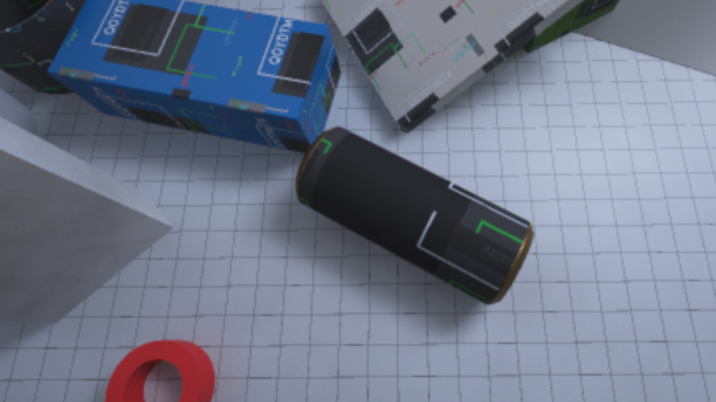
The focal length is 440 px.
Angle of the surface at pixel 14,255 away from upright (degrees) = 0
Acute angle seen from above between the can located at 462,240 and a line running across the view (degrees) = 31
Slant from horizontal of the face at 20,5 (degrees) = 88
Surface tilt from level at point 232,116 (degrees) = 90
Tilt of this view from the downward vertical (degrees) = 18
